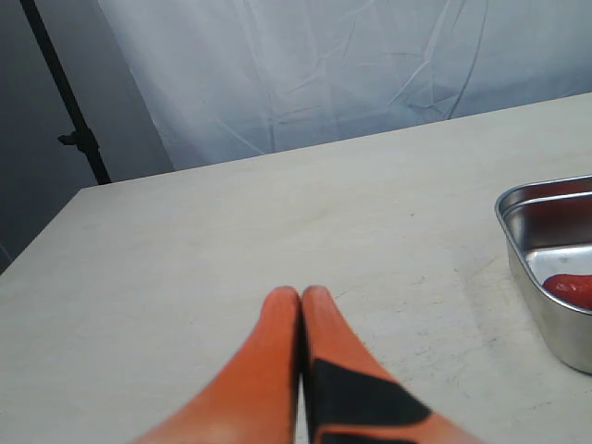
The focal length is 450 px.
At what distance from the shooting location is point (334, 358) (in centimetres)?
8.1

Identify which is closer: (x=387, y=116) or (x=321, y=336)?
(x=321, y=336)

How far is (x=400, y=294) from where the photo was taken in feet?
1.297

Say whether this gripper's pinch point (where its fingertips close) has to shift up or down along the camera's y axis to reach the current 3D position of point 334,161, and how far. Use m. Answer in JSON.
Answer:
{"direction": "up", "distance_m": 0.088}

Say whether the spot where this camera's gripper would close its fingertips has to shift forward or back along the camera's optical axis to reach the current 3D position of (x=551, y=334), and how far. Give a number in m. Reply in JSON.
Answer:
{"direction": "forward", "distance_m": 0.182}

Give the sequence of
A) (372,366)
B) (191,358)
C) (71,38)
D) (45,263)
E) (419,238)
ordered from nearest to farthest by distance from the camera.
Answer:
(372,366) → (191,358) → (419,238) → (45,263) → (71,38)

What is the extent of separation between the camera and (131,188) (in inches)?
28.18

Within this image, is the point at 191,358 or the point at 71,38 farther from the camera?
the point at 71,38

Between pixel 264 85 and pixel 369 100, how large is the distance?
0.172m

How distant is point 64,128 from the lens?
2.936 feet

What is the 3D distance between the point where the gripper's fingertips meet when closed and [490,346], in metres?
0.265

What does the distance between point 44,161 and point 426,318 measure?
0.883 meters

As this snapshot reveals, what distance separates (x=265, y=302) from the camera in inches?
15.78

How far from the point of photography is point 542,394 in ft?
0.964

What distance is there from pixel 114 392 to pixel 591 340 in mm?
343

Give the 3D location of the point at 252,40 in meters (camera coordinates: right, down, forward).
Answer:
(-0.066, -0.245, 0.698)

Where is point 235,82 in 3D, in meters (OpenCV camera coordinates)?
(-0.096, -0.191, 0.736)

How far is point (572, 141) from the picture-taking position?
554 mm

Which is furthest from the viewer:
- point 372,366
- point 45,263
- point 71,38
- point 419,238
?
point 71,38

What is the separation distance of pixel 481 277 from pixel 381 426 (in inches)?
14.42

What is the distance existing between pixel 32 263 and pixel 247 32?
43.6cm

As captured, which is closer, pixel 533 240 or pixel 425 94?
pixel 533 240

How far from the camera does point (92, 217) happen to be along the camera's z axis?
2.149ft

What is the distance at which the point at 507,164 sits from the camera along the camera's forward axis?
1.777 ft

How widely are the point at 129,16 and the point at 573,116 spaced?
0.646m

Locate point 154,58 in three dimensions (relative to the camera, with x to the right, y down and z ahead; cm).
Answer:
(-22.1, -22.4, 72.3)

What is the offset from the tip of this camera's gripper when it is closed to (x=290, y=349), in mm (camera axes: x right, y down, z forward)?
(-2, -4, -34)
